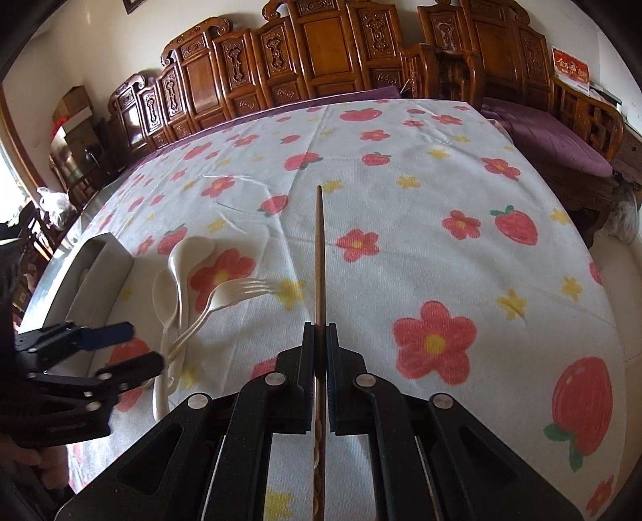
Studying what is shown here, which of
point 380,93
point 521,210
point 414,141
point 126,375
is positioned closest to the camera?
point 126,375

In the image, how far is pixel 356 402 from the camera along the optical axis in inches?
2.87

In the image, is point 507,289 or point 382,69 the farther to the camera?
point 382,69

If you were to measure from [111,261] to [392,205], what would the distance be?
0.333 m

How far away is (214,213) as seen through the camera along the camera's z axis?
28.2 centimetres

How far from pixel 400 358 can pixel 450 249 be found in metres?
0.096

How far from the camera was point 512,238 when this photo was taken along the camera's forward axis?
166mm

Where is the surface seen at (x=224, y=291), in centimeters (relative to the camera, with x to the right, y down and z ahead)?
(-7.0, 1.5, 17.5)

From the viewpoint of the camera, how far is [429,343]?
0.138 metres

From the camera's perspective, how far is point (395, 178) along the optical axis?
0.802ft

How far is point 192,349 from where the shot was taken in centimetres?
17.1

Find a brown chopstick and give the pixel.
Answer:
(320,257)

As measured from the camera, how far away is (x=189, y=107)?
3.493ft

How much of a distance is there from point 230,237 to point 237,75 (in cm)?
122.8

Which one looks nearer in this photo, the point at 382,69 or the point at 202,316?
the point at 202,316

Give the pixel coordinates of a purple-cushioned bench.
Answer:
[562,140]

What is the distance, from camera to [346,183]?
256 millimetres

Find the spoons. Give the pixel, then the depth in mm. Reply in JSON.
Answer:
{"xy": [177, 277], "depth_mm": 199}

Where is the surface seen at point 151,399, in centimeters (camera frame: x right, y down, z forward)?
(-13.9, 10.7, 14.8)

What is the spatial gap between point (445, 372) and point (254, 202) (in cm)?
25.3

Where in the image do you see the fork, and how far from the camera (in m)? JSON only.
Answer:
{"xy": [225, 299], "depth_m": 0.171}
